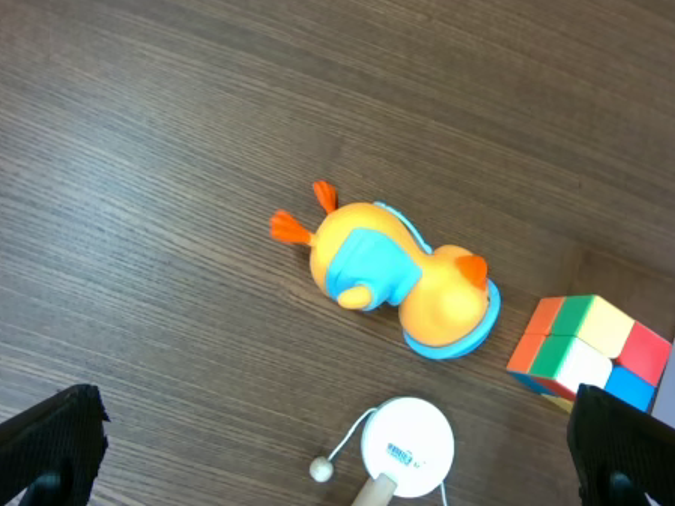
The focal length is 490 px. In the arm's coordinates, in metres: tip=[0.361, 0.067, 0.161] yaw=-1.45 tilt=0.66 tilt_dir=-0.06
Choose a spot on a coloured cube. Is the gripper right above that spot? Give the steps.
Coloured cube: pixel (644, 356)
Where the gripper would land: (290, 359)
Error right in the image ≈ 0.173 m
Error up in the image ≈ 0.003 m
Image right, in the arm's axes = (cos(yaw), sin(yaw)) = (cos(-1.45), sin(-1.45)) = (0.121, -0.993)
Image up, in the arm's axes = (-sin(yaw), cos(yaw)) = (0.993, 0.121)
Move = error right × image right + error up × image up = 0.173 × (0.121, -0.993) + 0.003 × (0.993, 0.121) = (0.024, -0.171) m
New position = tip + move = (0.361, 0.067) + (0.024, -0.171) = (0.385, -0.104) m
Distance to move = √(0.024² + (-0.171)²) = 0.173 m
Lined up (within 0.02 m)? 0.173 ≥ 0.02, so no
